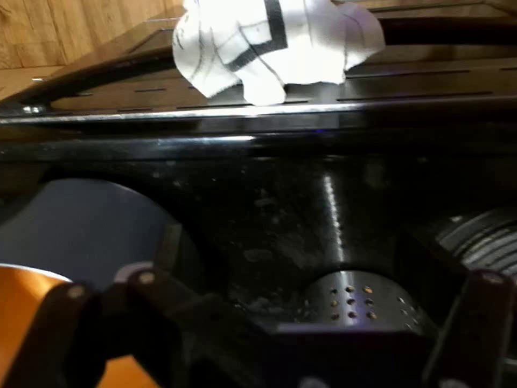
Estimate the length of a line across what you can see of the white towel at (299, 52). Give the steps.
Actual span ≈ 17.9 cm
Opposite edges: (173, 52), (375, 52)
Span in the image = 375 − 173 = 202 px
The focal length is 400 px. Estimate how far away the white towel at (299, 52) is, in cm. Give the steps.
Distance = focal length × actual span / span in the image = 400 × 17.9 / 202 = 35.4 cm
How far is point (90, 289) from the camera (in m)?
0.11
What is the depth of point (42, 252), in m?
0.27
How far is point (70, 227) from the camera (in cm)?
29.8
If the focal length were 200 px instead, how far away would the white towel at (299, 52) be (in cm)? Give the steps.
Distance = focal length × actual span / span in the image = 200 × 17.9 / 202 = 17.7 cm
